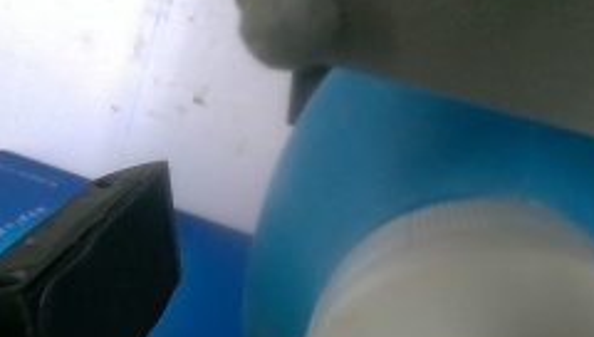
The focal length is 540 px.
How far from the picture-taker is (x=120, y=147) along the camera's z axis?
1.258 feet

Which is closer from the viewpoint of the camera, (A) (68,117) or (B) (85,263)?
(B) (85,263)

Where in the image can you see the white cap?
(503,335)

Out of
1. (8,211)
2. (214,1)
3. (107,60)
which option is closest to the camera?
(8,211)

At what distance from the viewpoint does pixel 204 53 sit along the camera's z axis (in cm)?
35.6

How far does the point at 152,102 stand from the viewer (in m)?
0.37

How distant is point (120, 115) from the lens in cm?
37.7

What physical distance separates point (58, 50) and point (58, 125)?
5.0 cm

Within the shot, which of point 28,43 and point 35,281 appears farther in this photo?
point 28,43

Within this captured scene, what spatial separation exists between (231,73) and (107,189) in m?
0.26

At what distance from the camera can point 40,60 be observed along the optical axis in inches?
14.84

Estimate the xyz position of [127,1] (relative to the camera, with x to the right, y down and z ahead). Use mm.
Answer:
(-107, -107, 355)

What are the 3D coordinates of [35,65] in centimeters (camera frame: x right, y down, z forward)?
(-17.3, -6.9, 37.9)

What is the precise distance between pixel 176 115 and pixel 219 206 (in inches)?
2.70

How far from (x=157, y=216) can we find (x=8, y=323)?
0.04m

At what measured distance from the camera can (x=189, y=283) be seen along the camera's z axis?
304 mm

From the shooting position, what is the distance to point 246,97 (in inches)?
14.13

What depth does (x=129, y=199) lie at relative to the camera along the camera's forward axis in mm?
104
